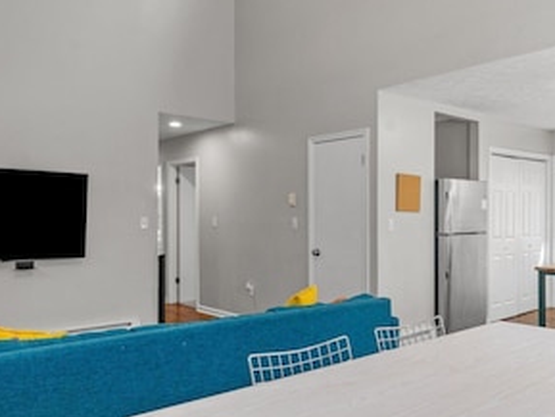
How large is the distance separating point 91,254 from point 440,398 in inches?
178

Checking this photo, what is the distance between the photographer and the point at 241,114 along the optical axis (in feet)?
21.1

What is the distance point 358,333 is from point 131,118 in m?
3.62

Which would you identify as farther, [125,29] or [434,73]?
[125,29]

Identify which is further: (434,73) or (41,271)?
(41,271)

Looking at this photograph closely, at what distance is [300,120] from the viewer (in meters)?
5.66

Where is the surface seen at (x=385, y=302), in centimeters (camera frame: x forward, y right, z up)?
(323, 63, -55)

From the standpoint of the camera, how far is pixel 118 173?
565 centimetres

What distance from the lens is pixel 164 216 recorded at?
785cm

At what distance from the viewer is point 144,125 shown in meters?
5.80

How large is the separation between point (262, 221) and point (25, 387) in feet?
13.7

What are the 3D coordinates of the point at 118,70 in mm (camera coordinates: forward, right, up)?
(5686, -1524, 1342)

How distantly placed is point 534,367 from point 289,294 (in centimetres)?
408

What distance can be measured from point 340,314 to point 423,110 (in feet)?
9.76

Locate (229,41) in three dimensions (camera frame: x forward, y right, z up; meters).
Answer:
(6.47, -0.51, 1.88)

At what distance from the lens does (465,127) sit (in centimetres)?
607

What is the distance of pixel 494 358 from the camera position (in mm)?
1917

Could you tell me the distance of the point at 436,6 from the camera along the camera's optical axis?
4.40 meters

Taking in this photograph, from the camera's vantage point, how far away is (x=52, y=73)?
5.34m

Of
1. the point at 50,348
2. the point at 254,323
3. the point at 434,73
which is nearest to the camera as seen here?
the point at 50,348

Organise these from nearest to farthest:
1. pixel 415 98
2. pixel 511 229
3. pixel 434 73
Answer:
pixel 434 73, pixel 415 98, pixel 511 229

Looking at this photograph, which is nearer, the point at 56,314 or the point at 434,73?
the point at 434,73

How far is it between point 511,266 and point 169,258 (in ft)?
14.6
